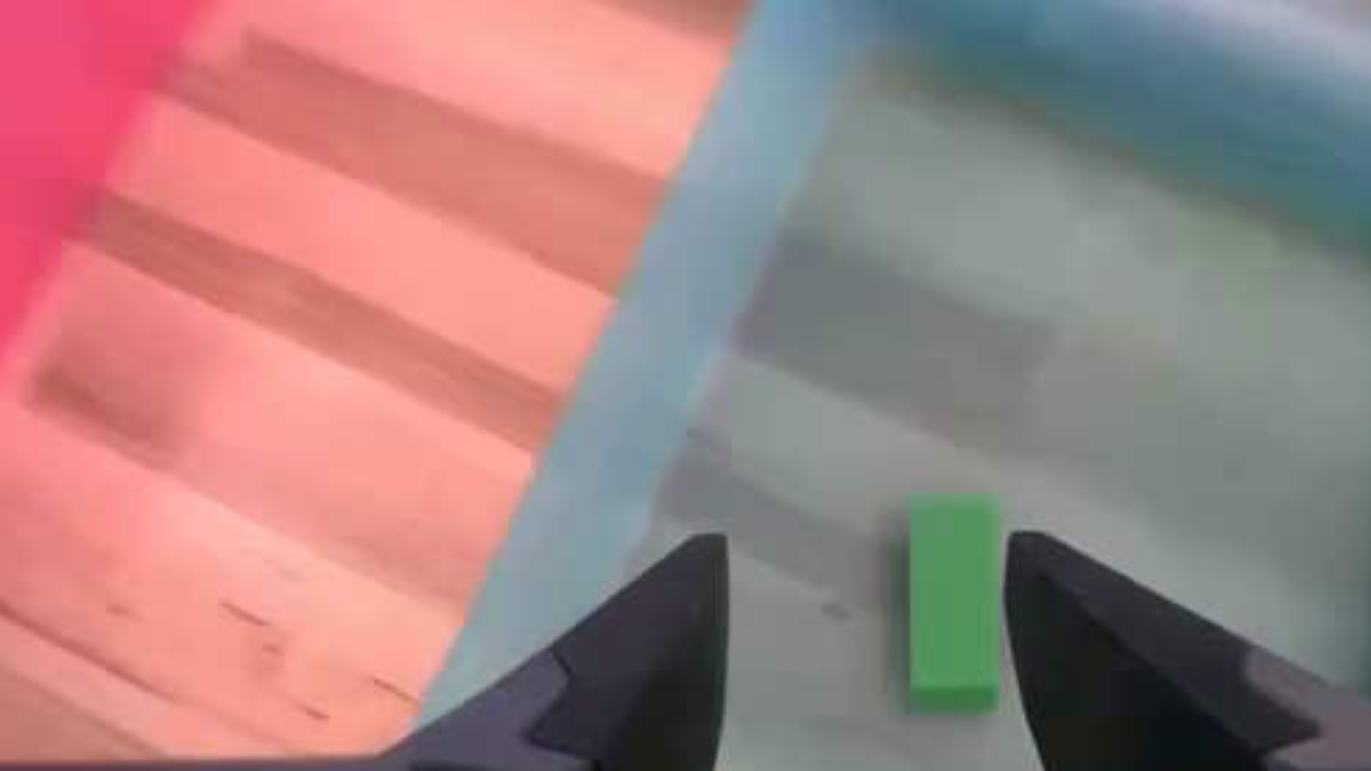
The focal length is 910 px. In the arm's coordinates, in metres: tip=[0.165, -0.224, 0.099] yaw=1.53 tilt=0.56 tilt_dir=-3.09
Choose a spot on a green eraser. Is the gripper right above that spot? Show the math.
Green eraser: at (947, 599)
Where the gripper would land: (867, 589)
Error right in the image ≈ 0.018 m
Error up in the image ≈ -0.002 m
Image right, in the arm's axes = (cos(yaw), sin(yaw)) = (cos(1.53), sin(1.53)) = (0.041, 0.999)
Image up, in the arm's axes = (-sin(yaw), cos(yaw)) = (-0.999, 0.041)
Move = error right × image right + error up × image up = 0.018 × (0.041, 0.999) + (-0.002) × (-0.999, 0.041) = (0.003, 0.018) m
Target = tip + move = (0.165, -0.224) + (0.003, 0.018) = (0.168, -0.206) m
Length of the move = √(0.003² + 0.018²) = 0.018 m
Lined up (within 0.02 m)? 0.018 < 0.02, so yes
